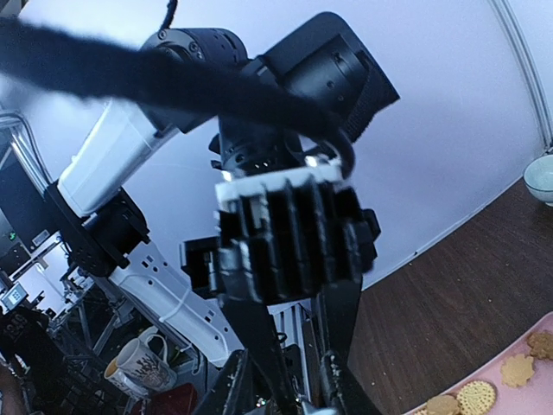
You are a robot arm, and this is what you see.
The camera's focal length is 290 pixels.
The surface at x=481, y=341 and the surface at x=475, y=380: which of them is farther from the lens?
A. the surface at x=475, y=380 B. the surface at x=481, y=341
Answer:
B.
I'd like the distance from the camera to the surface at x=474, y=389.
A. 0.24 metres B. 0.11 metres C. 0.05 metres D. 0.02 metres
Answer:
A.
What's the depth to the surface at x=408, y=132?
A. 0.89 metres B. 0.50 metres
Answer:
B.
